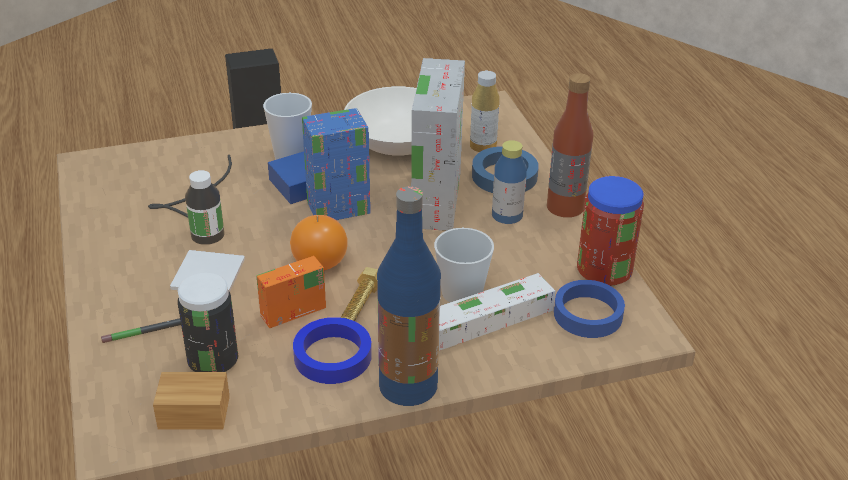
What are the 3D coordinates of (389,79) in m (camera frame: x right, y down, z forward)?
(-0.125, -0.583, 3.895)

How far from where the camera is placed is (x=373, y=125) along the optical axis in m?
1.884

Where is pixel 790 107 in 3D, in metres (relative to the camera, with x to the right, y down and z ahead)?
(1.289, -0.466, 3.772)

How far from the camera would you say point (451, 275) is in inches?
58.21

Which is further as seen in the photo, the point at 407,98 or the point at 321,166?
the point at 407,98

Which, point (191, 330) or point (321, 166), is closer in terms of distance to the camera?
point (191, 330)

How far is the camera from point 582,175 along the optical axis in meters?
1.647

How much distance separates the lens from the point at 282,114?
179.7cm

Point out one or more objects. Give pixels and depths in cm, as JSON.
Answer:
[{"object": "bottle", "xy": [571, 152], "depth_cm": 161.6}]

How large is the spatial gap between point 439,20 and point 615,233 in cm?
293.3

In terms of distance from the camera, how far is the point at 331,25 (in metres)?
4.238

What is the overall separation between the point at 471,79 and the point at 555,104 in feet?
1.106

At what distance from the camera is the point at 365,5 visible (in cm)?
438.7

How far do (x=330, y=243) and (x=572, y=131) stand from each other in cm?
39.9

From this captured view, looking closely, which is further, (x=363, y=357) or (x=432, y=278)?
(x=363, y=357)

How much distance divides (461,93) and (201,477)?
4.045ft

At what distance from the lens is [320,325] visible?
4.738ft

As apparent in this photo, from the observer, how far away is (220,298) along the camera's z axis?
1.333 m
